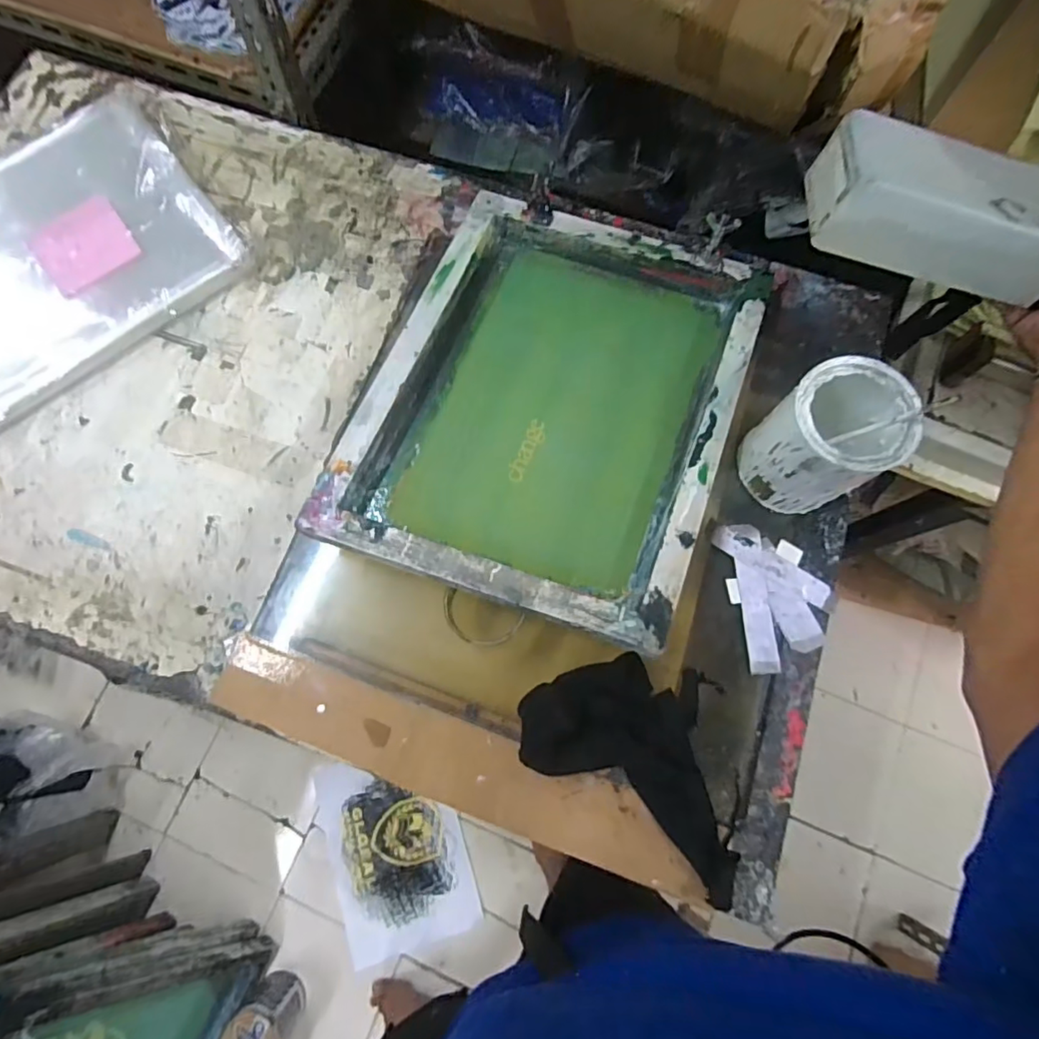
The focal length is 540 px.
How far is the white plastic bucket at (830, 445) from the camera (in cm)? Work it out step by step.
Edges: (740, 483), (912, 385)
Actual size ≈ 20.0 cm
Apparent size = √((912 - 740)² + (483 - 385)²) = 198 px
Depth = focal length × actual size / apparent size = 540 × 20.0 / 198 = 54.5 cm
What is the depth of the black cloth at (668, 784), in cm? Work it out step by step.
Edges: (519, 701), (737, 864)
Actual size ≈ 26.9 cm
Apparent size = √((737 - 519)² + (864 - 701)²) = 272 px
Depth = focal length × actual size / apparent size = 540 × 26.9 / 272 = 53.4 cm
